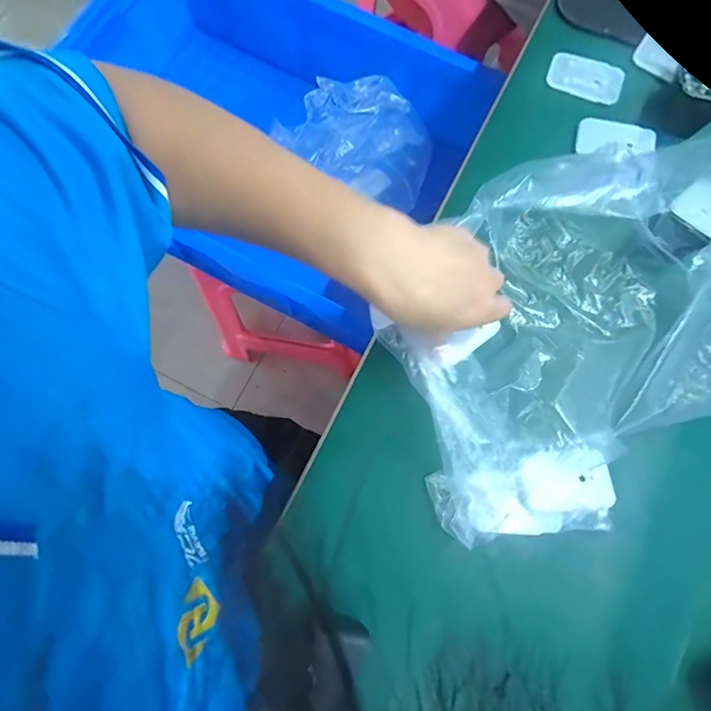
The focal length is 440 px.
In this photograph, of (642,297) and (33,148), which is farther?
(642,297)

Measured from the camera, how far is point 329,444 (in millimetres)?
349

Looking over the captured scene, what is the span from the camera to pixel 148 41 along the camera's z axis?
2.186 ft

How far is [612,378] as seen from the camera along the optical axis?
0.356m

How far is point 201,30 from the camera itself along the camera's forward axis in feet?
2.314

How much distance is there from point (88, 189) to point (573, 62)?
455mm

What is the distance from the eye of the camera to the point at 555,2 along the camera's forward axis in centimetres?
44.2

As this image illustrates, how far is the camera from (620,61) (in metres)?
0.427

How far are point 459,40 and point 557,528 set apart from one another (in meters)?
0.836

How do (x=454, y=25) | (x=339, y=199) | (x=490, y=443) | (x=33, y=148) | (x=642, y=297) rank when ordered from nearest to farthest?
(x=33, y=148), (x=339, y=199), (x=490, y=443), (x=642, y=297), (x=454, y=25)

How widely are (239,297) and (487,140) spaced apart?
0.687m

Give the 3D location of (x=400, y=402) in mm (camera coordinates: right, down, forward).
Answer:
(36, 37, 349)

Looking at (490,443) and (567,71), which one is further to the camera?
(567,71)

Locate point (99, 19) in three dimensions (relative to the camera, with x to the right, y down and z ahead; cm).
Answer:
(-34.3, -45.0, 59.2)

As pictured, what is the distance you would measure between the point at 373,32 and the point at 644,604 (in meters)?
0.887

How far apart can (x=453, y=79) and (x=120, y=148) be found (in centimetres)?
53.8

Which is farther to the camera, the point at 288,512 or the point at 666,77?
the point at 666,77

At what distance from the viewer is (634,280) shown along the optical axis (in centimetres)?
37.6

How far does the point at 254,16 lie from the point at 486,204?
573 millimetres

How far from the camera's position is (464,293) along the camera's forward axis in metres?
0.270

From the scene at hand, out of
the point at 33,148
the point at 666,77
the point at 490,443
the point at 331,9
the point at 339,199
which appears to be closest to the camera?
the point at 33,148

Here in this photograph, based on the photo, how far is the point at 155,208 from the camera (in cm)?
23.1

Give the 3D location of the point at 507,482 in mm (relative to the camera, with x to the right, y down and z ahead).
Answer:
(110, 92, 320)
